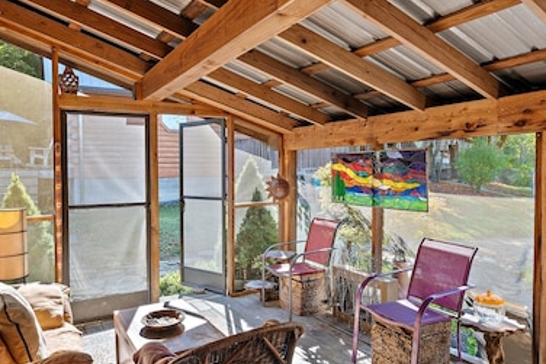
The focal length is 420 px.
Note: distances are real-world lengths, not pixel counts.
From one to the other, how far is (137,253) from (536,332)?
403 centimetres

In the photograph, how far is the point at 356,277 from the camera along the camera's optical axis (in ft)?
15.1

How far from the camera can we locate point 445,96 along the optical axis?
3.58m

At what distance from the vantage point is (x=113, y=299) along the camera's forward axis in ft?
15.9

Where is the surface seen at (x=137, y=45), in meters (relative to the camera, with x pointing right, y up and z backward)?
(-1.19, 1.20, -3.76)

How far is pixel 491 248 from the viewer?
3.37 m

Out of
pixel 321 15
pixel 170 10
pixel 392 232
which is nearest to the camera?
pixel 321 15

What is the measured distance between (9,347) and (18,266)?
1.53 metres

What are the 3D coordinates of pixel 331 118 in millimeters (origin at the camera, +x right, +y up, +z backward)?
(703, 756, -4935)

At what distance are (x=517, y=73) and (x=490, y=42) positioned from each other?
0.48 m

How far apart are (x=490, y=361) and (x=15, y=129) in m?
4.70

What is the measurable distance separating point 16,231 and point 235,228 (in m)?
2.59

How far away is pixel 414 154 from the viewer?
3.92m

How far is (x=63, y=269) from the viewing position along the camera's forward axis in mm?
4526

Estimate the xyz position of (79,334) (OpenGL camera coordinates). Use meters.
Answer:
(-1.44, -1.14, -3.21)

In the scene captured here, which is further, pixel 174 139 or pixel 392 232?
pixel 174 139

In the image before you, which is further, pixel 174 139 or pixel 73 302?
pixel 174 139

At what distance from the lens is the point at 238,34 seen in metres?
2.43

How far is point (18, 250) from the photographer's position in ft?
11.4

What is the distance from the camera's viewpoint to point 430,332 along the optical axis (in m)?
3.09

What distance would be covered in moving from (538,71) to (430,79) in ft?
2.50

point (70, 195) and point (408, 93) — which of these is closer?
point (408, 93)

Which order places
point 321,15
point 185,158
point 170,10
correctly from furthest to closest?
1. point 185,158
2. point 170,10
3. point 321,15
